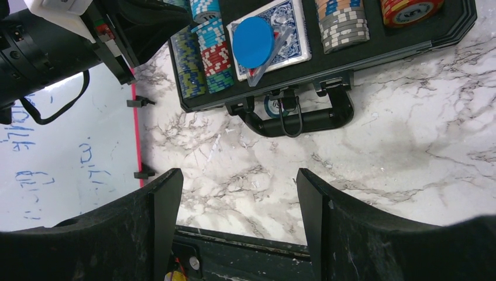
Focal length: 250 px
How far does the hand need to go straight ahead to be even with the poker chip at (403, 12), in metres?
0.12 metres

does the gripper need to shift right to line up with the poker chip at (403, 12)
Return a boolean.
true

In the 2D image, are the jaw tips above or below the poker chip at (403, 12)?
below

